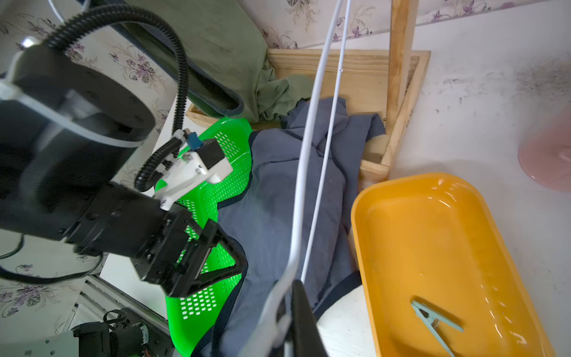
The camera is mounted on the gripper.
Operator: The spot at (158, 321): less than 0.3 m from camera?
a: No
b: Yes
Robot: a
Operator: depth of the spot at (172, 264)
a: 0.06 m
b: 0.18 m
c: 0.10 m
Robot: b
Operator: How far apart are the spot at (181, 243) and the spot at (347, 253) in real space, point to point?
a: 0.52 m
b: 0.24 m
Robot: b
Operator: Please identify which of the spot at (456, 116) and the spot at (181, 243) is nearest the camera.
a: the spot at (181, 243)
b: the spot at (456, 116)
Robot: a
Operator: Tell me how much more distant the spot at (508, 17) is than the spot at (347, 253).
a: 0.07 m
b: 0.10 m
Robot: a
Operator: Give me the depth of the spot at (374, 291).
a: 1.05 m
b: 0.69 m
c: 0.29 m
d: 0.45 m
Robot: c
